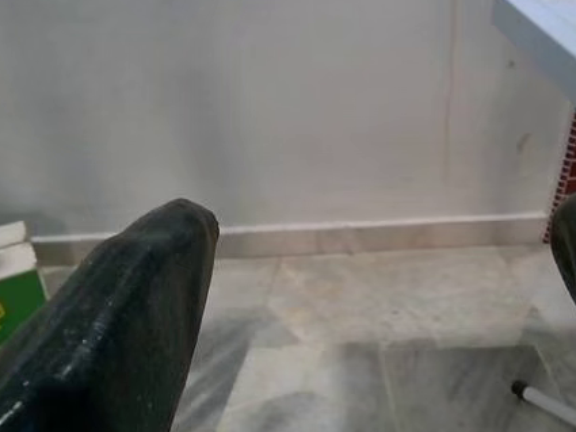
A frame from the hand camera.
How much larger is the depth of the spot at x=370, y=405 than that of the spot at x=179, y=241?
(A) 63.2 centimetres
(B) 94.4 centimetres
(C) 42.4 centimetres
(D) 140.9 centimetres
Answer: B
Say the depth of the spot at x=391, y=324.
(A) 218.9 centimetres
(B) 756.8 centimetres
(C) 117.7 centimetres
(D) 407.0 centimetres
Answer: C
Of the spot at x=301, y=282 and the spot at x=339, y=420, which has the smaller depth?
(A) the spot at x=339, y=420
(B) the spot at x=301, y=282
Answer: A
